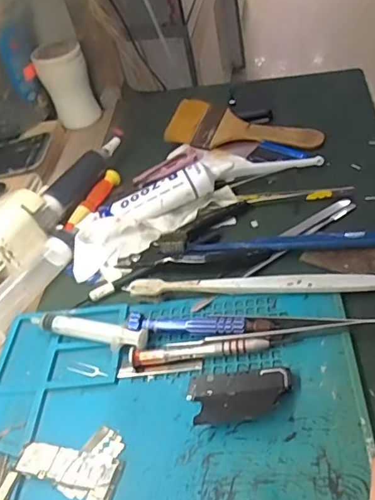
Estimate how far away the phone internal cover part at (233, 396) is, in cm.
30.9
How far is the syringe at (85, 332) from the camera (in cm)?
35.3
